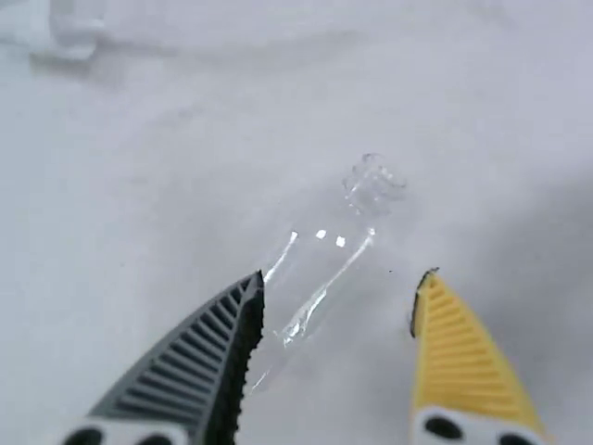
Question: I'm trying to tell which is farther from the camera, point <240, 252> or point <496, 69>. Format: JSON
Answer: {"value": "point <240, 252>"}

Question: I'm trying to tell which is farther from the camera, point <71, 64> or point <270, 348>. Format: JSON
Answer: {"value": "point <270, 348>"}

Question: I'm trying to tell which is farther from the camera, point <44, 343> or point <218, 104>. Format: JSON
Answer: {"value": "point <44, 343>"}

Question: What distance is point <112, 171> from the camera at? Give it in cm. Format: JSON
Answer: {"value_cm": 20.3}

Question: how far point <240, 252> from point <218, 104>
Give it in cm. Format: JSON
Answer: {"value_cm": 7.1}

